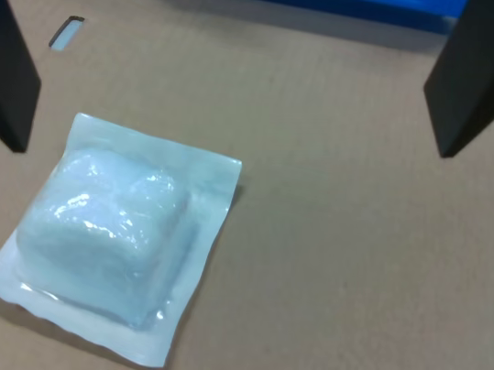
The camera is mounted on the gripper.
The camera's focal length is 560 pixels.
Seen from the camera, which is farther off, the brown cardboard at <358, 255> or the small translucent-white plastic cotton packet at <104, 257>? the brown cardboard
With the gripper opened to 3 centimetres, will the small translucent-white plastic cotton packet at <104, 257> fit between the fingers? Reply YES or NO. NO
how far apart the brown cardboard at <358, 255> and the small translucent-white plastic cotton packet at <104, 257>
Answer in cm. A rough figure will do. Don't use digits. ten centimetres
